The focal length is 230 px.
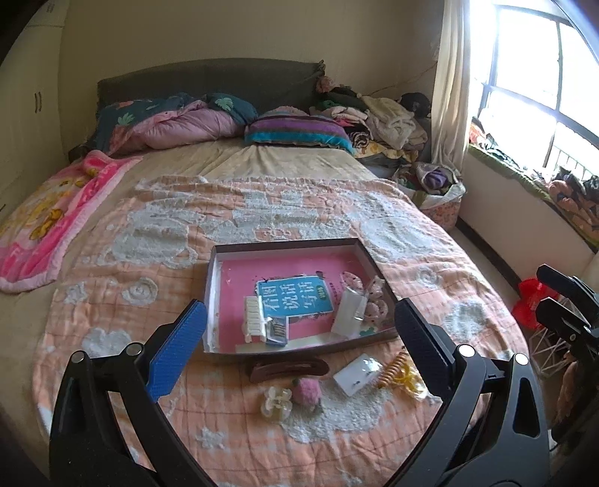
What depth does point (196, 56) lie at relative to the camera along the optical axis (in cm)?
148.3

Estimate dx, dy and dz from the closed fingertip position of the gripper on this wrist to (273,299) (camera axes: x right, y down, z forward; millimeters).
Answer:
(-41, 68, 247)

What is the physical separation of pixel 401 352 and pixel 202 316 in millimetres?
307

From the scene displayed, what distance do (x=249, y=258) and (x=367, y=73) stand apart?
92.26 inches

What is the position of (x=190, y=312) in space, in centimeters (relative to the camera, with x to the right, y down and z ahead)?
(-5.0, 3.5, 9.5)

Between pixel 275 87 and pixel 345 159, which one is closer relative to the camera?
pixel 345 159

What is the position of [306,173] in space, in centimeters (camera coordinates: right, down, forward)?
(3.0, -25.6, 88.5)

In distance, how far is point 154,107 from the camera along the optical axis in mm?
955

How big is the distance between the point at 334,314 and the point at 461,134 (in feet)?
6.094

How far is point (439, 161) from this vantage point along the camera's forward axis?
1.559 m

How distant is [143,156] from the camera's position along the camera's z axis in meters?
1.012

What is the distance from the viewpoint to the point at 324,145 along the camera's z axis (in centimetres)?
122.7

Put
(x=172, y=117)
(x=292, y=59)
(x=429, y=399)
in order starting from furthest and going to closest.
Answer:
(x=292, y=59)
(x=172, y=117)
(x=429, y=399)

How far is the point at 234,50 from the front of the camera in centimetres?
153.5

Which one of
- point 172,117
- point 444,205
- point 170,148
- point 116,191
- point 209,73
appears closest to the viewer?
point 116,191

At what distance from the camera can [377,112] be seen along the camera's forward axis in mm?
1617

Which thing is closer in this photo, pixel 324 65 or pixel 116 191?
pixel 116 191

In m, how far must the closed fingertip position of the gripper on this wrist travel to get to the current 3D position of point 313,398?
0.194

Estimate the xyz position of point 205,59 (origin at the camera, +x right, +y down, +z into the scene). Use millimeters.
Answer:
(-856, -1648, 1514)

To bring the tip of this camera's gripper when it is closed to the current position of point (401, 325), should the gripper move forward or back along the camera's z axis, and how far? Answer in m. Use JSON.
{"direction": "back", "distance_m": 0.032}

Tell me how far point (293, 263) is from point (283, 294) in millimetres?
84

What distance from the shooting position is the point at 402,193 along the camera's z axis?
0.810 metres

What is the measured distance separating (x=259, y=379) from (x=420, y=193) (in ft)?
5.098

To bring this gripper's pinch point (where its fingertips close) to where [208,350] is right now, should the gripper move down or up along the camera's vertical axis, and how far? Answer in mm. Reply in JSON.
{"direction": "down", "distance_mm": 111}

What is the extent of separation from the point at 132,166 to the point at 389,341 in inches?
48.38

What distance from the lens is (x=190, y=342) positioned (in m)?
0.088
